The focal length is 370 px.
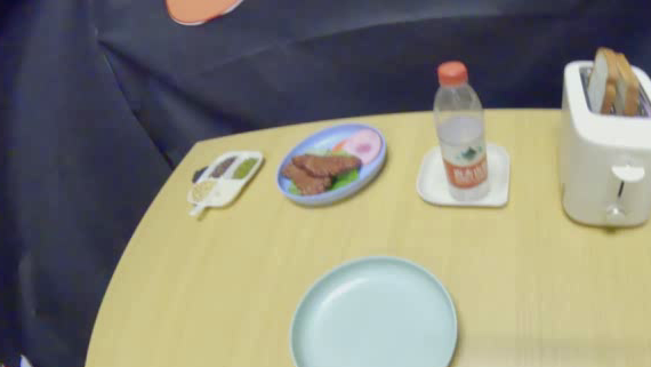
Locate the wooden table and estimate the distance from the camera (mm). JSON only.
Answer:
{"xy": [547, 297], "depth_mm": 340}

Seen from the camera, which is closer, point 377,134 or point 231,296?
point 231,296

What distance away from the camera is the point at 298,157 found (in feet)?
2.235

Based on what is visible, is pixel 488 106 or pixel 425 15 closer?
pixel 425 15

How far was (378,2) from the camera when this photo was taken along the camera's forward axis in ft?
2.239

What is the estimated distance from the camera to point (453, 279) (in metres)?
0.416

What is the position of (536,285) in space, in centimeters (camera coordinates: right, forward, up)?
(23.9, 36.0, -13.6)

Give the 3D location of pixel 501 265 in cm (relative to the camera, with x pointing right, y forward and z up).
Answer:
(21.2, 40.0, -11.5)

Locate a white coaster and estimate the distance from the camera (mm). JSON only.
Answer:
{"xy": [436, 183], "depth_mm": 546}

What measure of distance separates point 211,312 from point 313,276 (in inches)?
7.83

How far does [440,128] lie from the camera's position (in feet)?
1.376

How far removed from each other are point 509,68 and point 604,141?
444 mm

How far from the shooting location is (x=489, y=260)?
0.414 m

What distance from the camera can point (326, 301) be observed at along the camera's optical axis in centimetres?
45.8

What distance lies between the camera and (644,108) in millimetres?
300

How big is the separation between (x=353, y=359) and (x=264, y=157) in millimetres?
543

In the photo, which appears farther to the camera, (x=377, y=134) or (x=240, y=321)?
(x=377, y=134)

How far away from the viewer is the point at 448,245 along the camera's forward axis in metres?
0.458

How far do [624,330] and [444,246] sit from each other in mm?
260
